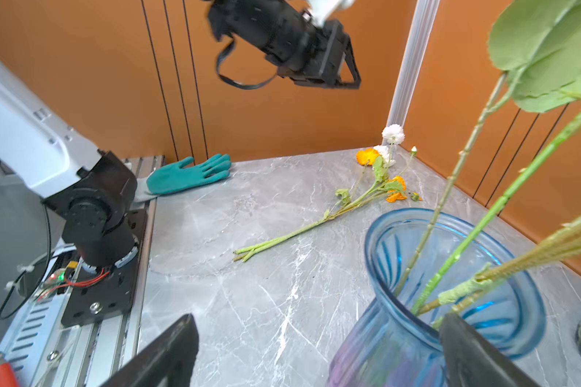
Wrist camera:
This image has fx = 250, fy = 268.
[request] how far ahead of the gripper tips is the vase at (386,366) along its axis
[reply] 39 mm
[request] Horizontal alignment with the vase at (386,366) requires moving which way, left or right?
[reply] Right
